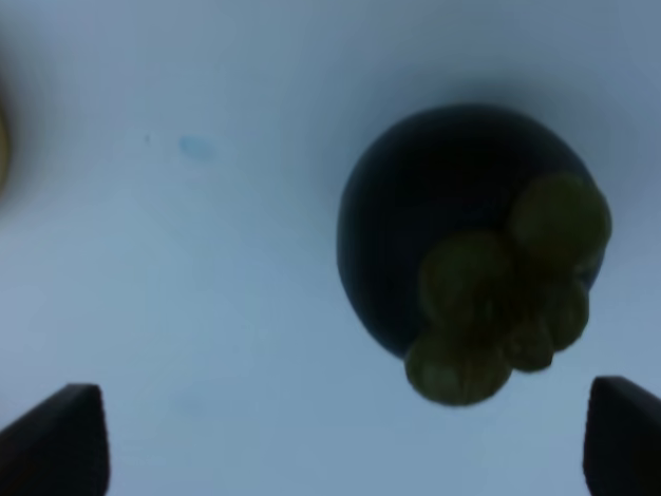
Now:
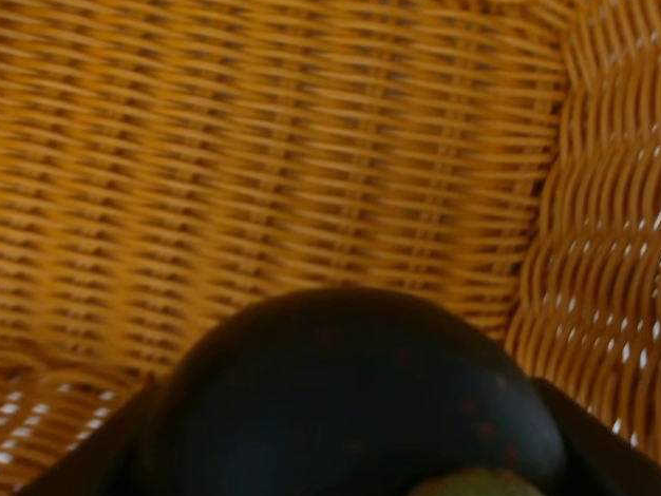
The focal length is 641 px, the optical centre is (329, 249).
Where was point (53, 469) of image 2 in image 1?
on the gripper
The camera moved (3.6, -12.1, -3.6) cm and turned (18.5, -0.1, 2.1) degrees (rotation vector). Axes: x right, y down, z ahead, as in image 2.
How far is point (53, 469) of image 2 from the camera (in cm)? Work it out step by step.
In image 1: it moves with the camera, so can't triangulate
Depth ≈ 9.9 cm
